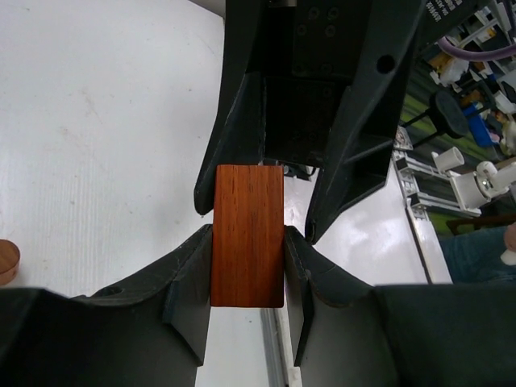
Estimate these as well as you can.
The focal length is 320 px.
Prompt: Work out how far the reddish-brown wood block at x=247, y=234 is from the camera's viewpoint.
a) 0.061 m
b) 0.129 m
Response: b)

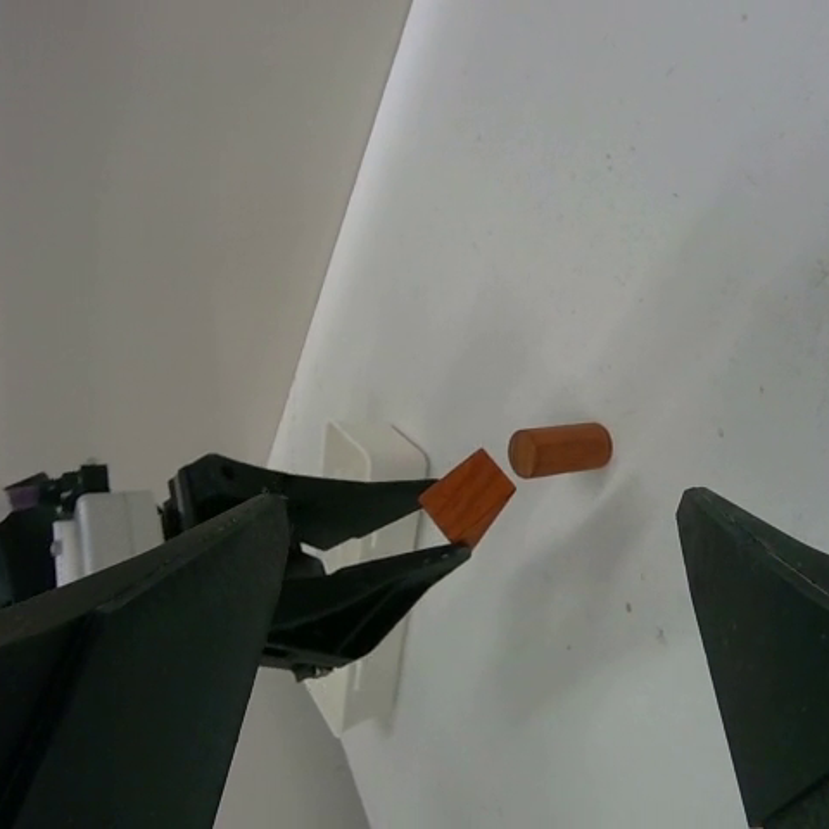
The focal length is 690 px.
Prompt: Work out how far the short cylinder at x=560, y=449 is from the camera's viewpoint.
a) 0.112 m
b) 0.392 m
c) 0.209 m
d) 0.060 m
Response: b)

